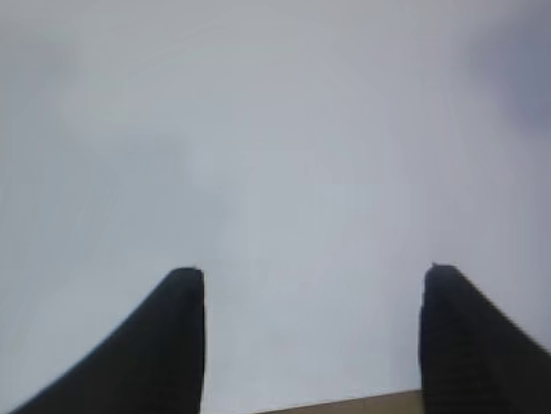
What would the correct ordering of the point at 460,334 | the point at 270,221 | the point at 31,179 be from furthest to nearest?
the point at 31,179 → the point at 270,221 → the point at 460,334

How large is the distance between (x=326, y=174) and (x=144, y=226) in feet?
0.348

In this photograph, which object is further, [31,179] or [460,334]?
[31,179]

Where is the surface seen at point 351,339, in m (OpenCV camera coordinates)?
(0.039, 0.067, 0.344)

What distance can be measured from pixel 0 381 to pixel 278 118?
215mm

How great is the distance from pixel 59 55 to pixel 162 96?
0.229 ft

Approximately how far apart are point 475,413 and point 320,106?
270mm

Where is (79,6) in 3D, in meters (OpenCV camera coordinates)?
(-0.115, -0.118, 0.382)

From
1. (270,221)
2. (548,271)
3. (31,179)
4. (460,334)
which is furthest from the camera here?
(31,179)

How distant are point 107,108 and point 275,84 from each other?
100 millimetres

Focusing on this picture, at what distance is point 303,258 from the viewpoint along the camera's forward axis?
35.0 centimetres

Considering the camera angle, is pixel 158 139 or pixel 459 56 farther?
pixel 158 139

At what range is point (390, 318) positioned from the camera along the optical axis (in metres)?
0.340

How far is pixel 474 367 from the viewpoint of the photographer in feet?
0.298

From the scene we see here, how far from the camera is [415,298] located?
0.337 meters

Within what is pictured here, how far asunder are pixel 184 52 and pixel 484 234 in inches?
7.48

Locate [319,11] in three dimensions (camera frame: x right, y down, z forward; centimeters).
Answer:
(2.4, -10.7, 34.9)

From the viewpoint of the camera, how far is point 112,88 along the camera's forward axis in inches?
14.83

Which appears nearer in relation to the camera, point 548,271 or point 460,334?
point 460,334

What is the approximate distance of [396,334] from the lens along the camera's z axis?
33.9 centimetres

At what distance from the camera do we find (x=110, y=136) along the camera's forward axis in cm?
37.7

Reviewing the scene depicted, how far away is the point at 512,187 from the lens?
1.069 ft

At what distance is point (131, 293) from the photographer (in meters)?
0.372
